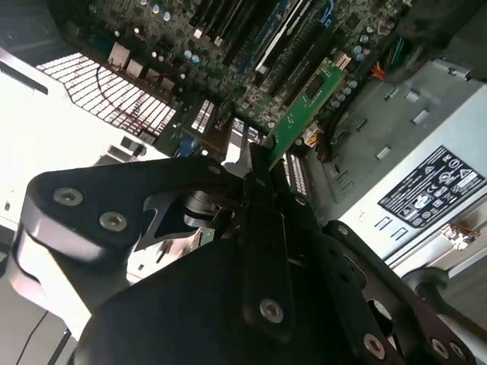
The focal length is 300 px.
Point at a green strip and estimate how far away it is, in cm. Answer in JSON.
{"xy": [323, 83], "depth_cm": 14.1}
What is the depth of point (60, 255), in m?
0.070
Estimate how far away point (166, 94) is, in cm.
33.9
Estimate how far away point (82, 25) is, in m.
0.318
